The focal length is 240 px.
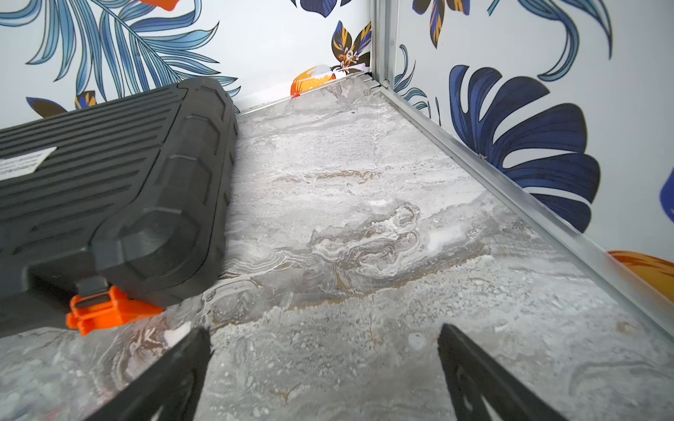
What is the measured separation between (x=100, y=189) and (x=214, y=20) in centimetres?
31.4

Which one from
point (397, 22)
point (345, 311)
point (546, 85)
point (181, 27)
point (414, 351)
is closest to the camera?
point (414, 351)

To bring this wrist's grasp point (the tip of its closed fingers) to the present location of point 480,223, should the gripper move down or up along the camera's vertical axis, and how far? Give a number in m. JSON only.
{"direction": "up", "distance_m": 0.036}

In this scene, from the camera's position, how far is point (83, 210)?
0.557 feet

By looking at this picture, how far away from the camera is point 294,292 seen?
0.20 metres

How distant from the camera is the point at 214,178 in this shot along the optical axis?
223mm

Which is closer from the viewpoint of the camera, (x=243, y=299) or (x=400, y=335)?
(x=400, y=335)

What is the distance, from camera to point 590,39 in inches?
6.70

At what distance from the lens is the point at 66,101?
0.36 m

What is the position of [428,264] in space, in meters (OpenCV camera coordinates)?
(0.084, 0.045, 0.194)

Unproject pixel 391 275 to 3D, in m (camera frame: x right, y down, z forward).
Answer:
(0.053, 0.053, 0.192)

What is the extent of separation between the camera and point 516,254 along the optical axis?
0.19 metres

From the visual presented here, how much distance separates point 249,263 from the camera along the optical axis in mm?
218

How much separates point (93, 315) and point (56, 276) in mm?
33

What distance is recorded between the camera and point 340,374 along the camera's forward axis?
15.5cm

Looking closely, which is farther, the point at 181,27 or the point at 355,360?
the point at 181,27

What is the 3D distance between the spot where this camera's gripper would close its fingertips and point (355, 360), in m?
0.08

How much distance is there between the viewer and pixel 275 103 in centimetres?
41.9

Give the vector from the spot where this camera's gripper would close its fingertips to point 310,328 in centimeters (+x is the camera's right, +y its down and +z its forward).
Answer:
(-1.3, 3.5, 8.1)

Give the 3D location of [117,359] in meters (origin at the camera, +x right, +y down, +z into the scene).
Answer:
(-0.161, 0.110, 0.181)

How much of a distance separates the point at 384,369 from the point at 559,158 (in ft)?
0.74

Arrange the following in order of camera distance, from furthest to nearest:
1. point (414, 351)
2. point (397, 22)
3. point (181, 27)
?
point (397, 22), point (181, 27), point (414, 351)

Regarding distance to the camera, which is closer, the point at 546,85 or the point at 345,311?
the point at 345,311

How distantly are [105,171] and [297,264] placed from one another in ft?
0.59

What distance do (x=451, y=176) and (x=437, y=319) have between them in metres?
0.14

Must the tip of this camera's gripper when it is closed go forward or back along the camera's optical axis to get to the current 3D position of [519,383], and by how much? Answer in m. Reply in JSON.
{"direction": "back", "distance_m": 0.031}

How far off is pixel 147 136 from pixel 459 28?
1.214ft
